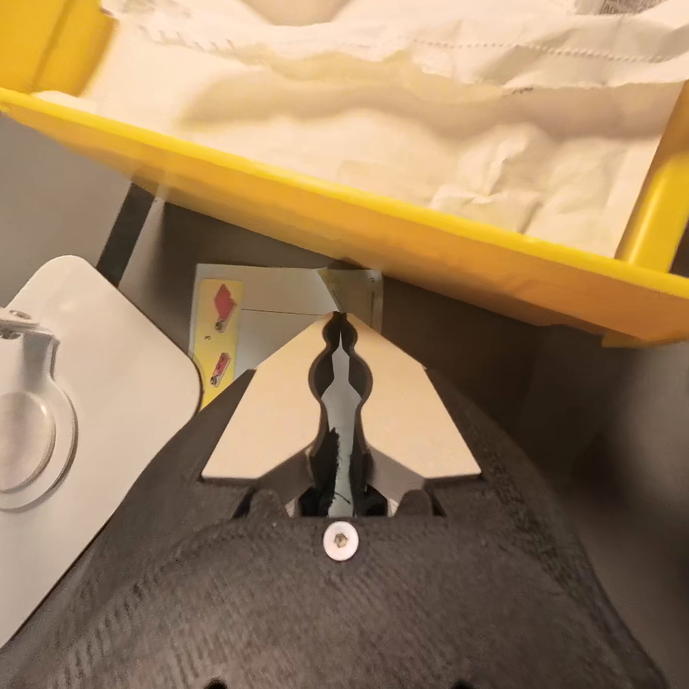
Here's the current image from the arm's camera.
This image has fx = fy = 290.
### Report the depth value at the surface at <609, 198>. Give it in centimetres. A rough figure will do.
11 cm or so.

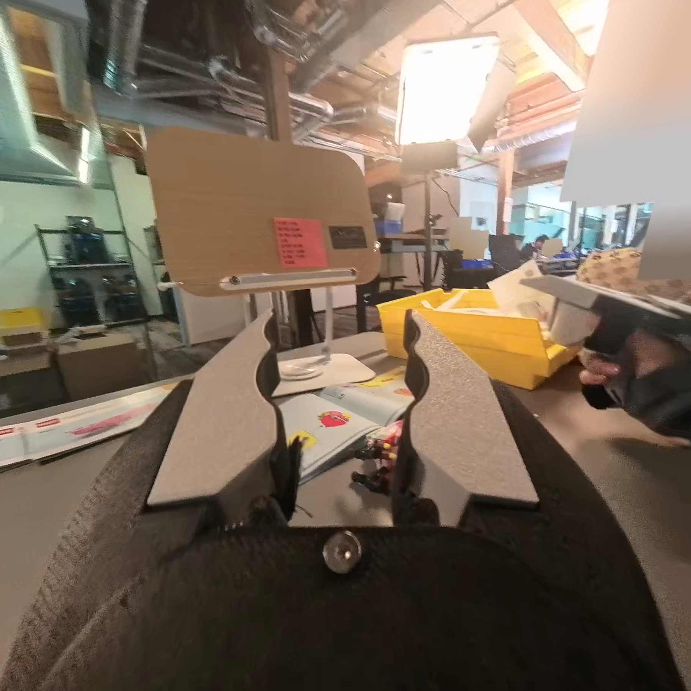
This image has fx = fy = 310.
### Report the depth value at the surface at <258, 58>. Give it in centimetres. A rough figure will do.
281 cm or so.

